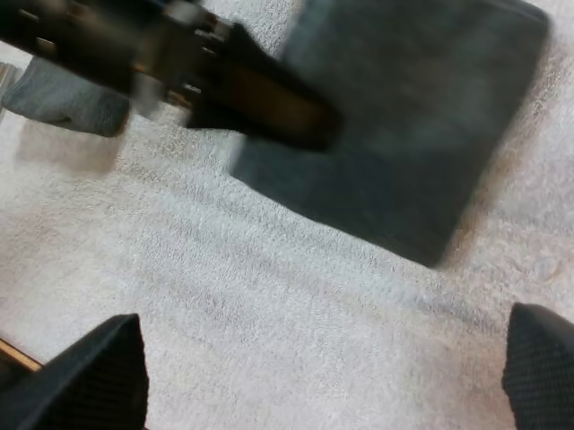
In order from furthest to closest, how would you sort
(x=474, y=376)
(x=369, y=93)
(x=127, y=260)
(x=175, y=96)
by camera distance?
(x=127, y=260)
(x=369, y=93)
(x=474, y=376)
(x=175, y=96)

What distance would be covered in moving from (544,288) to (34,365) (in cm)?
40.7

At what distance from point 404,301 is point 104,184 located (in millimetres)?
300

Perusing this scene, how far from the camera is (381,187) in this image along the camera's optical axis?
14.38 inches

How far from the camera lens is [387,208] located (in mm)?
362

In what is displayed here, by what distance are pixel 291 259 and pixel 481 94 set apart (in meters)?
0.168

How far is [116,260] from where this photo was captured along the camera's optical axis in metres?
0.468

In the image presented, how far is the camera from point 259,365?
37.9 centimetres

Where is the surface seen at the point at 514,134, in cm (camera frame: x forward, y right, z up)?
(34.4, 13.8, 5.5)

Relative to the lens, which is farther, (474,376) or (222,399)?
(222,399)

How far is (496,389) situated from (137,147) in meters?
0.354

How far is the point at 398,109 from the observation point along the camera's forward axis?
1.204 feet

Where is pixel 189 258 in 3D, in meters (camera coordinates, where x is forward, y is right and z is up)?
(0.434, -0.082, -0.028)

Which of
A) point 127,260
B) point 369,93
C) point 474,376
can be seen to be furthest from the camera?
point 127,260

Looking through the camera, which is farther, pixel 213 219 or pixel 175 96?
pixel 213 219

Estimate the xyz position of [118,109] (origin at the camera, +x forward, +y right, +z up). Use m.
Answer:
(0.496, -0.158, 0.103)

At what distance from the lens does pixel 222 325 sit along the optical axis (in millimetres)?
402

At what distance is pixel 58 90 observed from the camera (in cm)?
52.2

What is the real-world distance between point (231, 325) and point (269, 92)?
0.187m

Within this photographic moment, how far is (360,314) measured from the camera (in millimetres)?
356

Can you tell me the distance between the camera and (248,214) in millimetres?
419

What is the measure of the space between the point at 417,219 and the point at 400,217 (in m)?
0.011

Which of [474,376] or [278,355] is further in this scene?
[278,355]
